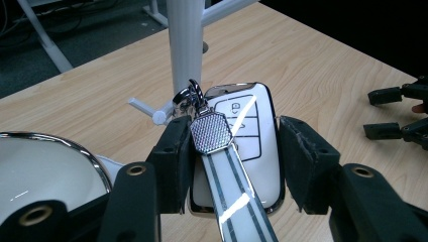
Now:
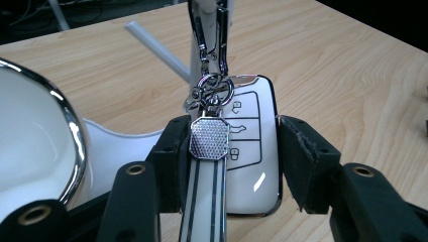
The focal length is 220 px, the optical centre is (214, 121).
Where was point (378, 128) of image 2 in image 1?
[328, 134]
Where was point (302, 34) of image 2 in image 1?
[269, 52]
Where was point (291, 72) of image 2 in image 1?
hidden
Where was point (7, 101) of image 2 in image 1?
[50, 159]
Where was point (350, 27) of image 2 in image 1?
[311, 39]
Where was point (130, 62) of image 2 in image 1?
[125, 96]
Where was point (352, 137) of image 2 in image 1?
hidden
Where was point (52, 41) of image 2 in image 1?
[56, 84]
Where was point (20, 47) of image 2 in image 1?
[30, 94]
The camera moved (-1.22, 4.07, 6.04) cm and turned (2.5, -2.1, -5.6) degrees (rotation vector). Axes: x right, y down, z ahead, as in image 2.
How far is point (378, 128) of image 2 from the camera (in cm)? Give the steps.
Same point in image 1: (328, 134)
Lens distortion: small
Corrected for the turn = (328, 134) rotated by (-2.5, 2.1, 5.6) degrees = (337, 156)
Disparity in x = 337 - 378 = -41 px
Pixels from centre = 337 - 214 = 123 px
Depth = (focal length * move right - pixels from centre * move ahead) / disparity = (220 * (-1.22) - 123 * 6.04) / (-41) = (-268.4 - 742.92) / (-41) = -1011.32 / (-41) = 24.7 cm
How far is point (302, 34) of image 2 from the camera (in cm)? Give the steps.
Same point in image 1: (269, 52)
Lens distortion: small
Corrected for the turn = (269, 52) rotated by (-2.5, 2.1, 5.6) degrees = (283, 68)
Disparity in y = 68 - 34 = 34 px
Pixels from centre = 68 - 121 = -53 px
Depth = (focal length * move down - pixels from centre * move ahead) / disparity = (220 * 4.07 - (-53) * 6.04) / 34 = (895.4 - (-320.12)) / 34 = 1215.52 / 34 = 35.8 cm
